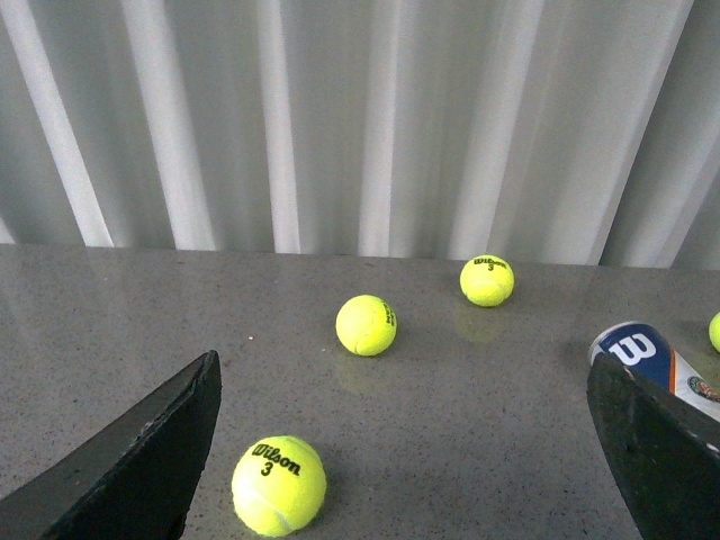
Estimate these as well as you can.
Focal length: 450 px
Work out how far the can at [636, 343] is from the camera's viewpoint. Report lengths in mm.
404 millimeters.
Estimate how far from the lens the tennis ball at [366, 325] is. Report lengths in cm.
Roughly 47.4 centimeters from the viewpoint.
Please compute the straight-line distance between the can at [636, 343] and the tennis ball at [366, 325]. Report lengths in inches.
It comes to 10.0 inches.
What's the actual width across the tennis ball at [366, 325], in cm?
Looks like 6.6 centimeters.
